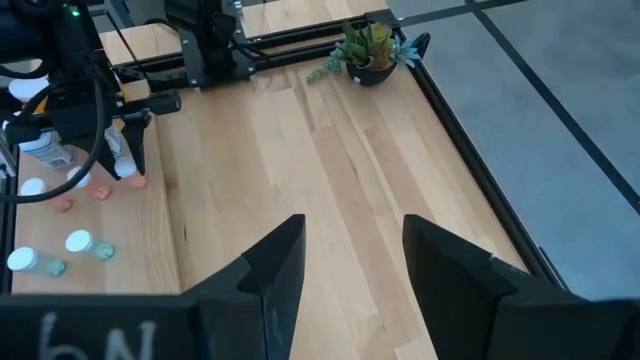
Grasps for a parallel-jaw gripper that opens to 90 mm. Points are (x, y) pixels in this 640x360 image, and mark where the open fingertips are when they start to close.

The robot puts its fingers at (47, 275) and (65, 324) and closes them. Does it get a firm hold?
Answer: No

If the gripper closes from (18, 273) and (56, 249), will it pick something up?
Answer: Yes

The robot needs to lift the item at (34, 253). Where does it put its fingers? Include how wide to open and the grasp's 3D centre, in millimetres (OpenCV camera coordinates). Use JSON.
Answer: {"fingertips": [[24, 284], [52, 245]], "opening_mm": 48, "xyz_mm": [-338, 104, 384]}

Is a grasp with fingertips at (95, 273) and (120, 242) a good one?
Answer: No

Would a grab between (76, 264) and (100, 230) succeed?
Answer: Yes

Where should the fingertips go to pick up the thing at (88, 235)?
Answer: [[77, 265], [104, 231]]

